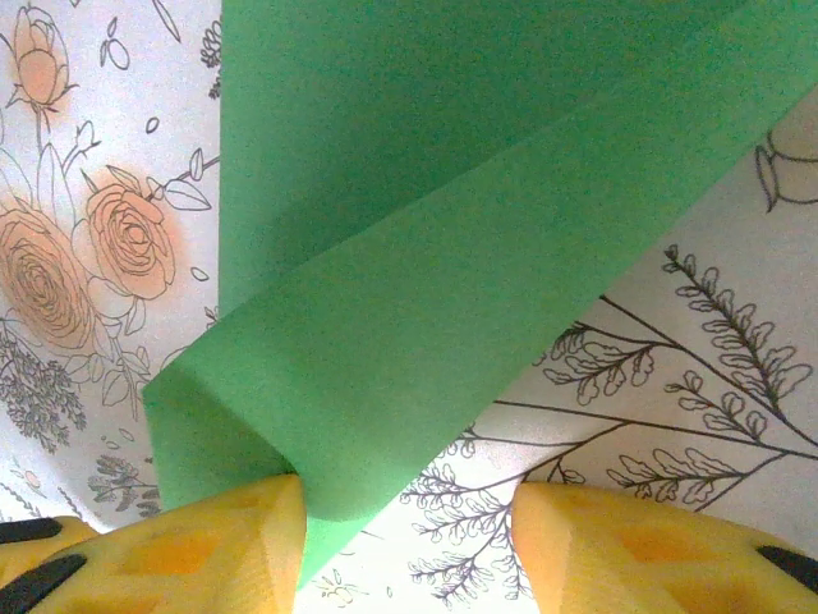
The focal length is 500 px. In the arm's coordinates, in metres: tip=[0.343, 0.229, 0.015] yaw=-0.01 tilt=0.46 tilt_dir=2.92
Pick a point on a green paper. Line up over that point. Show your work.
Green paper: at (355, 365)
Where the gripper would land: (429, 480)
Gap right in the image ≈ -0.009 m
Gap up in the image ≈ 0.028 m
Image right, in the arm's axes = (cos(yaw), sin(yaw)) = (cos(-0.01), sin(-0.01)) = (1.000, -0.010)
Image up, in the arm's axes = (-sin(yaw), cos(yaw)) = (0.010, 1.000)
Move = gap right × image right + gap up × image up = -0.009 × (1.000, -0.010) + 0.028 × (0.010, 1.000) = (-0.009, 0.028) m
New position = tip + move = (0.343, 0.229) + (-0.009, 0.028) = (0.334, 0.257) m
Distance to move = √((-0.009)² + 0.028²) = 0.029 m
Already lined up (within 0.02 m)? 0.029 ≥ 0.02, so no
